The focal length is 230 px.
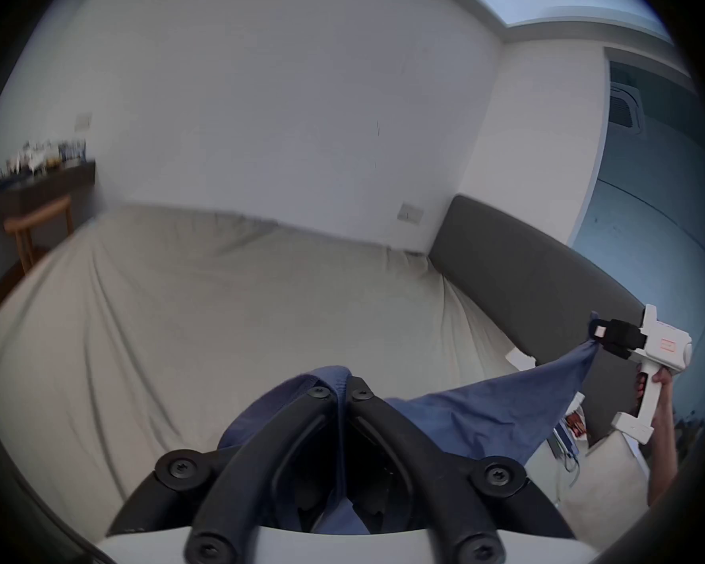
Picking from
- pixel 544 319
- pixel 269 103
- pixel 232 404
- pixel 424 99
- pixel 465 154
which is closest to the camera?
pixel 232 404

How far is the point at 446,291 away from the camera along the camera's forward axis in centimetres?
113.3

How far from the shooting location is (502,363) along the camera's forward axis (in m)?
0.712

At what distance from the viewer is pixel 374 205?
1271mm

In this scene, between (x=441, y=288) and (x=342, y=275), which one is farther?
(x=441, y=288)

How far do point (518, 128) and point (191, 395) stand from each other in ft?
5.809

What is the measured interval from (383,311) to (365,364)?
270 mm

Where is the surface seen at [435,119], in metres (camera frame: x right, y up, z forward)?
(0.503, 0.964, 1.060)

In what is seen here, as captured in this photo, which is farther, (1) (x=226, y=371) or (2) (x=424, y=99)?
(2) (x=424, y=99)

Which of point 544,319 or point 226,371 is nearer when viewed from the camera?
point 226,371

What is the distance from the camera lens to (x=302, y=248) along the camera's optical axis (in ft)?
3.276

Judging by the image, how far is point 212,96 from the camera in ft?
2.293

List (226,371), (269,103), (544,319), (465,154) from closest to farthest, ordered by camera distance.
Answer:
(226,371)
(544,319)
(269,103)
(465,154)

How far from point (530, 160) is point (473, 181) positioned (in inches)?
16.60

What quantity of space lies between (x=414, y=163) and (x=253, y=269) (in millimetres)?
1074

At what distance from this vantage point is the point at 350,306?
74.0cm

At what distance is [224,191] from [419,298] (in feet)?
3.583

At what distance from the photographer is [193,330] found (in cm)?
43.2

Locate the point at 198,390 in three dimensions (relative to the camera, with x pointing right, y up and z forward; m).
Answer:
(-0.284, -0.204, 0.325)

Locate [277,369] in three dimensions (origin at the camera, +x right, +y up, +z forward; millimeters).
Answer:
(-159, -188, 444)

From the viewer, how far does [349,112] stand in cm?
94.6

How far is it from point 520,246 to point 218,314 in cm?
121.9

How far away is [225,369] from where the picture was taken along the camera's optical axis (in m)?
0.391
